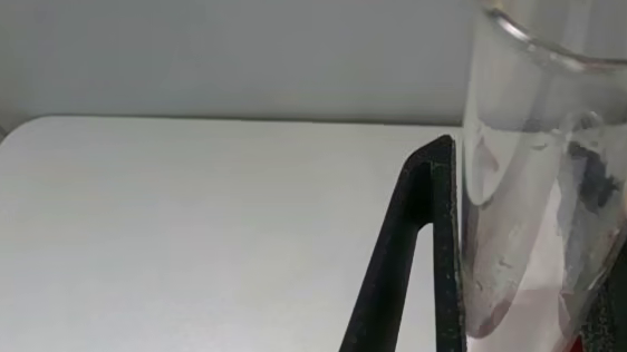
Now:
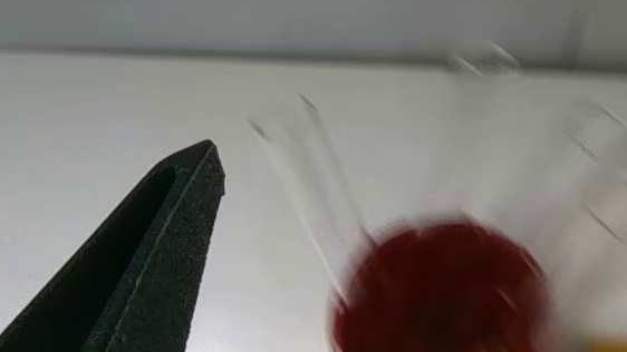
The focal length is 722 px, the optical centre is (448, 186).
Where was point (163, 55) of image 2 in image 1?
[250, 120]
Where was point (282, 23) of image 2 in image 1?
[370, 88]
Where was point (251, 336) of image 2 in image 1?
out of view
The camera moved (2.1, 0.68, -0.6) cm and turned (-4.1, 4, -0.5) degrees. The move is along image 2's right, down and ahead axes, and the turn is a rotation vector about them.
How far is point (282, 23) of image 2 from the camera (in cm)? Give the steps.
Match in image 1: (370, 88)
Lens distortion: small
Corrected for the turn = (370, 88) rotated by (4.1, -4, 0.5) degrees = (318, 33)
Shift in x = 318 − 282 = 36 px
Pixels from centre = 318 − 448 = -130 px
Depth = (focal length × move right − pixels from centre × move ahead) ÷ shift = (722 × 2.1 − (-130) × (-0.6)) ÷ 36 = (1516.2 − 78) ÷ 36 = 1438.2 ÷ 36 = 40.0 cm
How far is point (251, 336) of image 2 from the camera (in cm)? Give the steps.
Match in image 1: out of view, so can't triangulate
Estimated depth ≈ 35.2 cm
